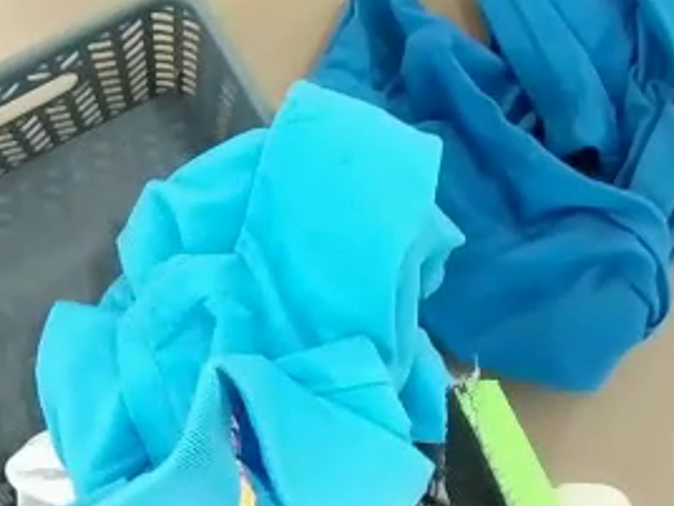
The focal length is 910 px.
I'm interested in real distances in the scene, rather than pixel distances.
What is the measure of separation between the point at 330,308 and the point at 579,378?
20.1 cm

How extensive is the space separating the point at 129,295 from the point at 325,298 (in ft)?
0.38

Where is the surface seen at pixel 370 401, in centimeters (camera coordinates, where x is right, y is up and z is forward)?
(1.4, -5.9, 36.0)

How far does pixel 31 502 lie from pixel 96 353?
0.09 metres

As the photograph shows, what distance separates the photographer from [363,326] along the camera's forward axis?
0.37 metres

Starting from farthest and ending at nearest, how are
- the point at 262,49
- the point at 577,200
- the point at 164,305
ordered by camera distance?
the point at 262,49 → the point at 577,200 → the point at 164,305

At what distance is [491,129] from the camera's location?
0.48 metres

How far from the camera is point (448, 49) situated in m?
0.49

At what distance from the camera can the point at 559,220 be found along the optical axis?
1.578 feet

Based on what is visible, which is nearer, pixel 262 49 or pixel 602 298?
pixel 602 298

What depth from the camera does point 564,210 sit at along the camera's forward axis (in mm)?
481

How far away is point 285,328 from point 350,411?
0.04 m

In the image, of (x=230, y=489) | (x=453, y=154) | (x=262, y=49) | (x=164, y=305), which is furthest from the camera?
(x=262, y=49)

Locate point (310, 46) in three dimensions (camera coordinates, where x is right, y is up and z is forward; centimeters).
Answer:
(-1.5, 12.7, 55.5)

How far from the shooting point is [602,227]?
0.48 meters

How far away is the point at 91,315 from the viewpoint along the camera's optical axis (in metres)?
0.42

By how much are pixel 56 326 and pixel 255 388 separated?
0.14 meters

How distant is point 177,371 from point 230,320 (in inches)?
1.56

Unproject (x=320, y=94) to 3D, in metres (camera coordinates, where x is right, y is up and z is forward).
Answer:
(-0.006, 0.066, 0.378)

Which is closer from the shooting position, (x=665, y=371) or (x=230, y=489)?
(x=230, y=489)

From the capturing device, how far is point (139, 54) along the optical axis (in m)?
0.46

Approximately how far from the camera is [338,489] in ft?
1.14

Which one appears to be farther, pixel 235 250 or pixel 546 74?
pixel 546 74
